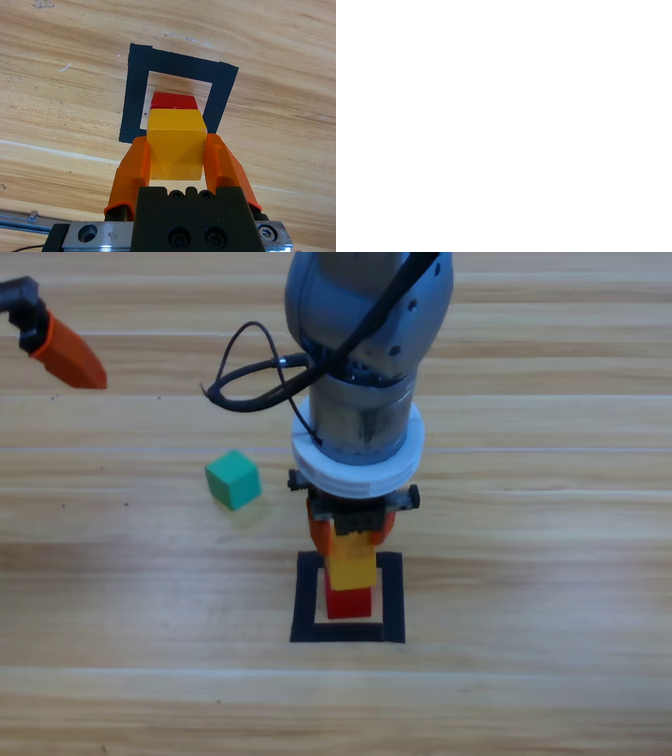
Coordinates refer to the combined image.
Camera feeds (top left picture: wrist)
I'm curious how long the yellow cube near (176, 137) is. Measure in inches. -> 2.1
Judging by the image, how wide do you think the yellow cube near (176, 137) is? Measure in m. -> 0.036
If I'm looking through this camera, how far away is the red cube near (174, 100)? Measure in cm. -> 18.6
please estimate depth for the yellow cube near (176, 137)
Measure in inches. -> 5.2
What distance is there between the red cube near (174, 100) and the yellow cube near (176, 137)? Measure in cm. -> 6.2
